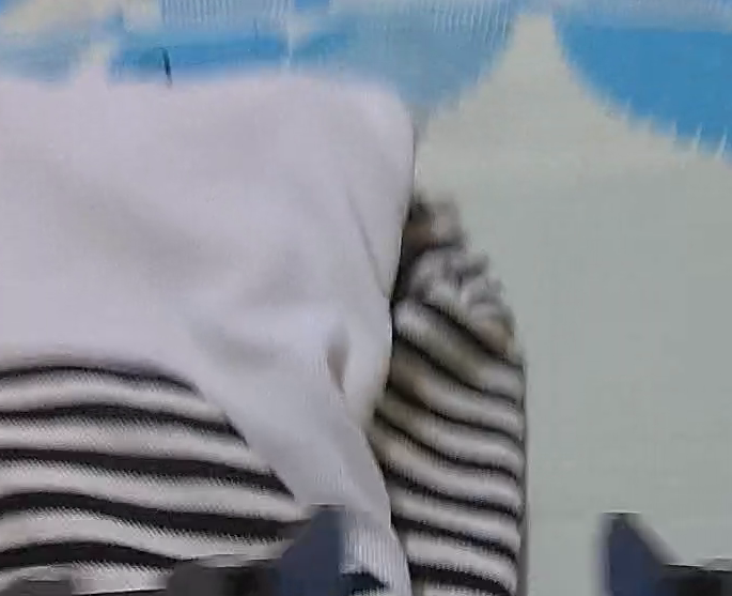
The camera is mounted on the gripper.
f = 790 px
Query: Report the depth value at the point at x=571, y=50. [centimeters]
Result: I'd estimate 46.6 cm.
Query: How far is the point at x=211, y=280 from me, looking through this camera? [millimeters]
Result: 260 mm, roughly.
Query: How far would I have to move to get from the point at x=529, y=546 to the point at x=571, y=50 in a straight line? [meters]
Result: Estimated: 0.319 m.
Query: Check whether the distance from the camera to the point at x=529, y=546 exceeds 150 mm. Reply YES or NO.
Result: YES
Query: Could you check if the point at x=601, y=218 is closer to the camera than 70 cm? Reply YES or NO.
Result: YES
